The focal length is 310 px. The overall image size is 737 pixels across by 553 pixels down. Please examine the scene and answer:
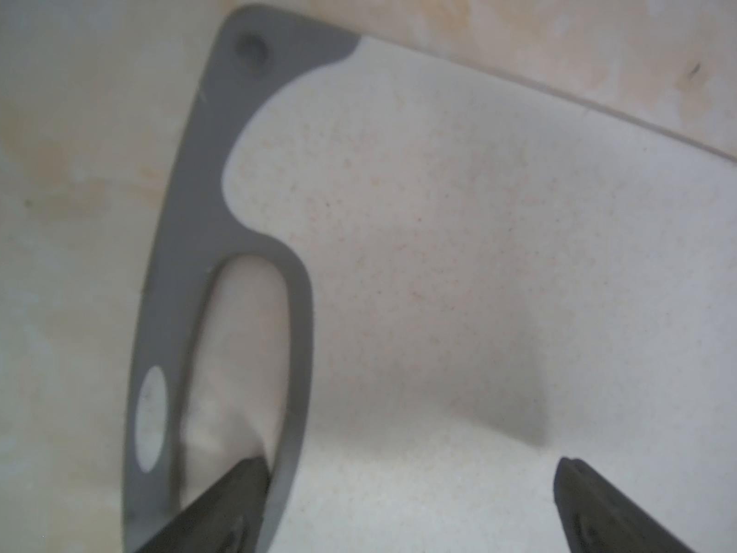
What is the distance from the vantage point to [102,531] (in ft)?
0.306

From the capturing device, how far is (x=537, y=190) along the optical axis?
0.084m

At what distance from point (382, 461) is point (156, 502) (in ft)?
0.211

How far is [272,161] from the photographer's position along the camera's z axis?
8.0cm

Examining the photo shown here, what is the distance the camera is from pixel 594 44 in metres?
0.080

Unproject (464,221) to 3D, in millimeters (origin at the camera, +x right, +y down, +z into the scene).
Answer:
(27, -14, 84)

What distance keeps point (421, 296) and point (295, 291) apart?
0.034 meters

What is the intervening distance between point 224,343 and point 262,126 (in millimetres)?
53

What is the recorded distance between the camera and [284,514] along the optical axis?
0.094 meters

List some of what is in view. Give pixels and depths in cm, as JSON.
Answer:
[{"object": "board", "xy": [476, 286], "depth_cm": 8.6}]

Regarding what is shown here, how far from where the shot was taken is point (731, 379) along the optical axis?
0.093 metres

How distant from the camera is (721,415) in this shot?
0.312ft

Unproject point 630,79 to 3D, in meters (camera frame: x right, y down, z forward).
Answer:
(0.074, -0.052, 0.081)

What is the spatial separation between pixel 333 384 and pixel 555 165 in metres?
0.086

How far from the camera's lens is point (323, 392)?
0.088 m
